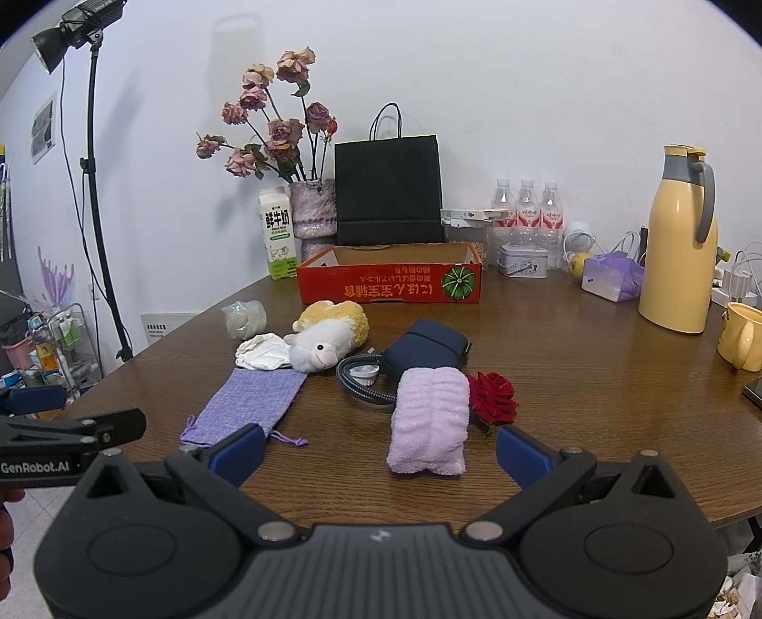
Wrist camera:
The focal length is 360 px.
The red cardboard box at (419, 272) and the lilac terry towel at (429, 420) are 39 centimetres apart.
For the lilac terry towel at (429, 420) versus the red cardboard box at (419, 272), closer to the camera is the lilac terry towel.
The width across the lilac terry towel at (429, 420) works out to 5 centimetres.
